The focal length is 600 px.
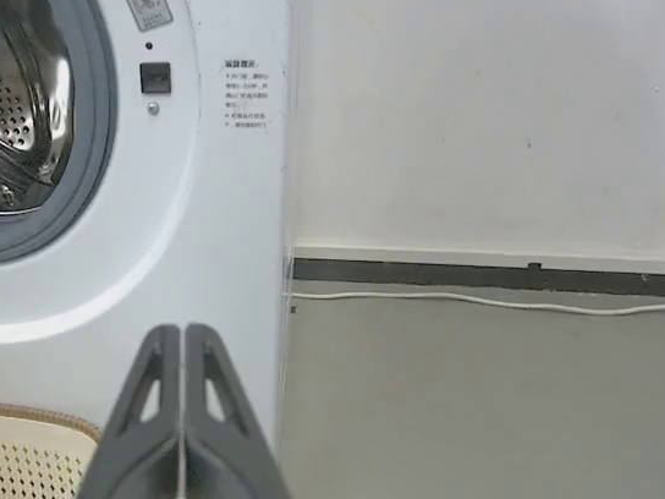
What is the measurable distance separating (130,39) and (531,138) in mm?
723

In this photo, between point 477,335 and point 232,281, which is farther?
point 477,335

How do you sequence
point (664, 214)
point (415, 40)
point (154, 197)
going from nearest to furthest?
point (154, 197) → point (415, 40) → point (664, 214)

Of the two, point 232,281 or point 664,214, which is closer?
point 232,281

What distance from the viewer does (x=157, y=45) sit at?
0.421m

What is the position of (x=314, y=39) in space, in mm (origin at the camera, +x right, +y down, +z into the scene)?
(-31, -303, 926)

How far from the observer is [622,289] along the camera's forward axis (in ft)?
3.675

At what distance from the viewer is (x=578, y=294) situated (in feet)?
3.686

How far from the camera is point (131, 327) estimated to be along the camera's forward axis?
20.10 inches

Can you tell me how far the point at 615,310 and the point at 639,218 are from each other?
146 millimetres

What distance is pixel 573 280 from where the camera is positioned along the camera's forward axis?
1.116 m

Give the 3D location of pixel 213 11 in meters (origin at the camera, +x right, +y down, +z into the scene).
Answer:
(-0.077, -0.154, 0.396)

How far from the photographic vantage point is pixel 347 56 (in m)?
0.941

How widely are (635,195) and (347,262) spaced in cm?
43.0

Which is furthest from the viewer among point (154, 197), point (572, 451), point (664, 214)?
point (664, 214)

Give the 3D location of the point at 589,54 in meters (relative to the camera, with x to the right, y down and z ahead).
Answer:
(0.335, -0.261, 0.954)

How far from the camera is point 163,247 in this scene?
0.476 meters

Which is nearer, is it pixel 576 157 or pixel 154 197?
pixel 154 197

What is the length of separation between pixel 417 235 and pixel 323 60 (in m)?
0.327

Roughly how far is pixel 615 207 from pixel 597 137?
121 mm

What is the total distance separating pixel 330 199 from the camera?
3.434 feet

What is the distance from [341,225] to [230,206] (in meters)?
0.616

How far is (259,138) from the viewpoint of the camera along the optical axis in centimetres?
43.4
